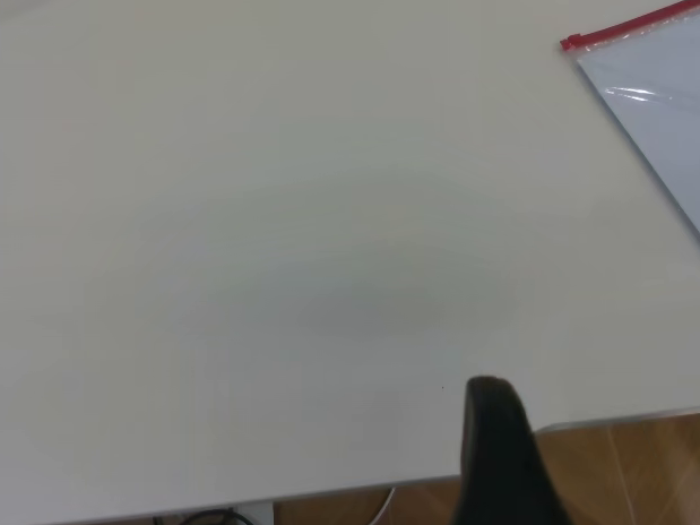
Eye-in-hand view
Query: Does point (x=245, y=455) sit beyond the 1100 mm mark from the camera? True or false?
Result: False
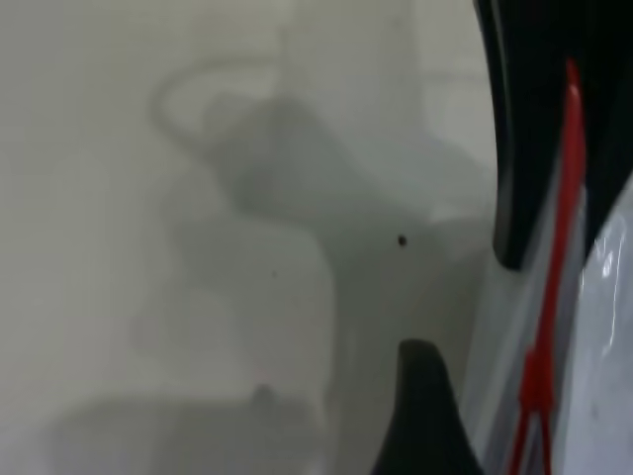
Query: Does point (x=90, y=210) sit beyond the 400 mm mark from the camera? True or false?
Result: False
